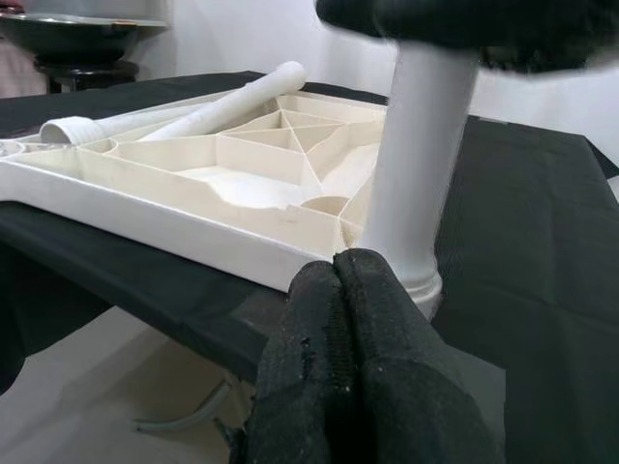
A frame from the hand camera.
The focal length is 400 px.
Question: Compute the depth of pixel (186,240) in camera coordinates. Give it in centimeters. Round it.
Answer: ~24 cm

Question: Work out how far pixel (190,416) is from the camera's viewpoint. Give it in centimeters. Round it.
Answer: ~82 cm

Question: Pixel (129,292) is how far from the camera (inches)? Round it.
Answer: ~9 in

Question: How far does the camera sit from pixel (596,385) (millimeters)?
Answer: ~192 mm

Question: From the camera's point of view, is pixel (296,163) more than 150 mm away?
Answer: yes

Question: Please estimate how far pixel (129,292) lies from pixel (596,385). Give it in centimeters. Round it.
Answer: ~25 cm

